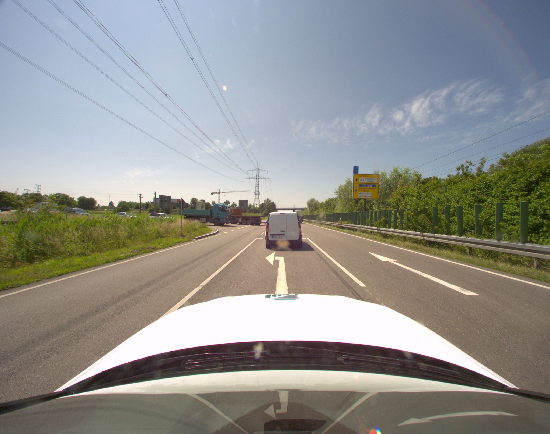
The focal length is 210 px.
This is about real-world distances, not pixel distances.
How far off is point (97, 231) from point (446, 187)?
1972 centimetres

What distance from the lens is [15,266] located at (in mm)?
6386

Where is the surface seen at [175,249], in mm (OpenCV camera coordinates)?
(-4868, 1595, 9702)

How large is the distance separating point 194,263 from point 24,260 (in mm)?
5523

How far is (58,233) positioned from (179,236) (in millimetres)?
5892

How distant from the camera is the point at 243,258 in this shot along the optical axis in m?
7.62

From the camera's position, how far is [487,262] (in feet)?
20.7

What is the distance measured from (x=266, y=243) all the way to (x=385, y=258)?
6.22m

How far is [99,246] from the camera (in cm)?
924

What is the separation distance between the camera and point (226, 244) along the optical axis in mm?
11413

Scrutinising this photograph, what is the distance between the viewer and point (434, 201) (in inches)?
514

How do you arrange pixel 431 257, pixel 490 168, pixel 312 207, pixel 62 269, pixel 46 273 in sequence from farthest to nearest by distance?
pixel 312 207 > pixel 490 168 > pixel 431 257 > pixel 62 269 > pixel 46 273

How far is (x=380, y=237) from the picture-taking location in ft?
43.2

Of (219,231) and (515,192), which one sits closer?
(515,192)

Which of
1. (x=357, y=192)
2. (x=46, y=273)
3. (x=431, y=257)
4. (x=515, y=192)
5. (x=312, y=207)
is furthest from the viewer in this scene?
(x=312, y=207)

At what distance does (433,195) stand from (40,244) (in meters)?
20.5

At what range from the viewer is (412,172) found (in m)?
21.2

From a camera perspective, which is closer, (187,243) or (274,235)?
(274,235)

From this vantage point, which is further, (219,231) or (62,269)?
(219,231)

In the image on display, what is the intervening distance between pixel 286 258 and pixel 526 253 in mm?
6679

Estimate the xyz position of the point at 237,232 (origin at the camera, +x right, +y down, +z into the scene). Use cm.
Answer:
(-400, 162, 1977)

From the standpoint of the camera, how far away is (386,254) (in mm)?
7990

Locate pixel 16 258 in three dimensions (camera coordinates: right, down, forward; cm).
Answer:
(-832, 134, 652)
